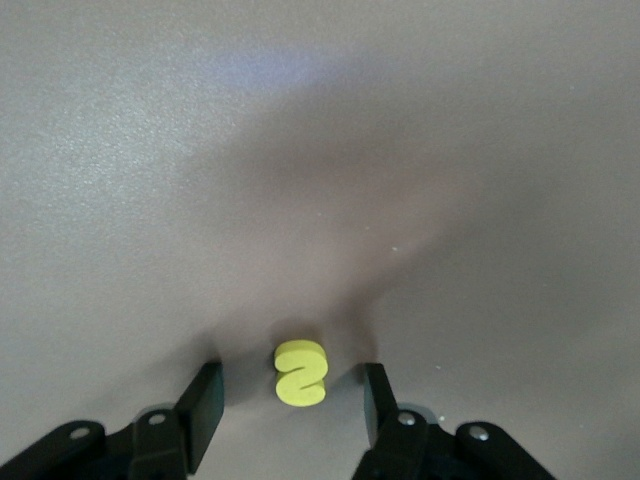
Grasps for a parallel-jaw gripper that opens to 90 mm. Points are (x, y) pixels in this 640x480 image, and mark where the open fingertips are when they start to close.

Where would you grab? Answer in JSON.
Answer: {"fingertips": [[247, 369], [351, 367]]}

